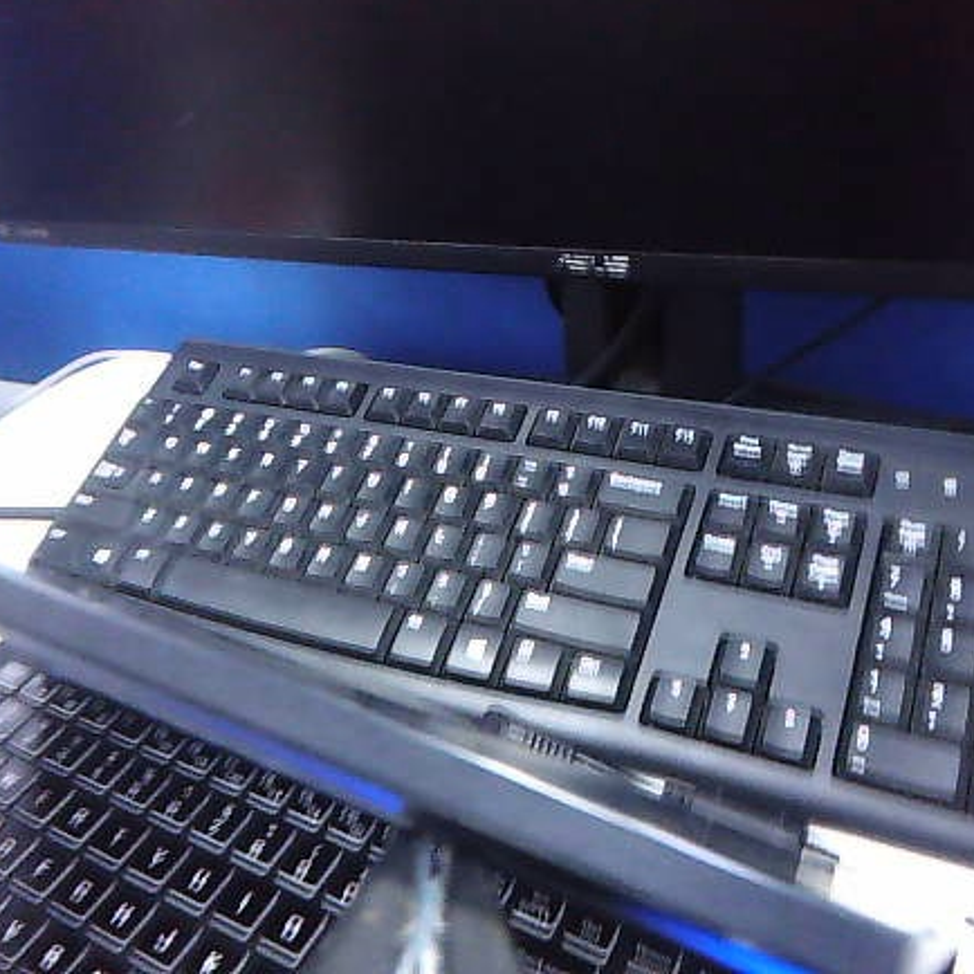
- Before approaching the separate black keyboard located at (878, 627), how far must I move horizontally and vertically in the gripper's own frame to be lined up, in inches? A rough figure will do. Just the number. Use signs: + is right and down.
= +5, +6
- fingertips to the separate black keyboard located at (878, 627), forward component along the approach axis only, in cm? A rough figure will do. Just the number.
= 20
